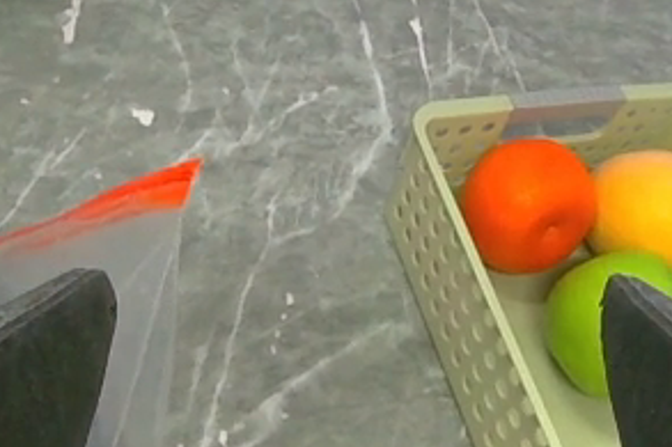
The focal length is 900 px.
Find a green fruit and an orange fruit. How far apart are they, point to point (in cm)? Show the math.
Green fruit: at (572, 306), depth: about 46.5 cm
Orange fruit: at (526, 198), depth: about 47.8 cm
Difference across the image: about 6.0 cm
Depth difference = 47.8 - 46.5 = 1.3 cm
Total distance = sqrt(difference across the image^2 + depth difference^2) = sqrt(6.0^2 + 1.3^2) = 6.1 cm
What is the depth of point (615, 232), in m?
0.505
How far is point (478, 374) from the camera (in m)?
0.442
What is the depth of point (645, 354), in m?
0.128
